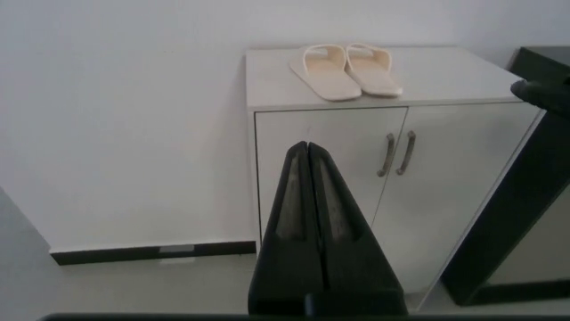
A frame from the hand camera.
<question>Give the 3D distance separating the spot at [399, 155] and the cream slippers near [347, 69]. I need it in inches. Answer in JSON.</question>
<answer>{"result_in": 5.6}</answer>
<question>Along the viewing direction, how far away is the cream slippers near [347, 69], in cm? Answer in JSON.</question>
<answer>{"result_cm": 40.9}</answer>
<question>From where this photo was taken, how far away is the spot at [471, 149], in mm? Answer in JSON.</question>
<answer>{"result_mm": 428}</answer>
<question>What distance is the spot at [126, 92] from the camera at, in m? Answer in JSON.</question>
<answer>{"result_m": 0.510}</answer>
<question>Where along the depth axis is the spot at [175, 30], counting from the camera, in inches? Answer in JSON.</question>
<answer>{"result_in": 18.3}</answer>
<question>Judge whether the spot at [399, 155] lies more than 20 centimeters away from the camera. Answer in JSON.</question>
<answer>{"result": true}</answer>
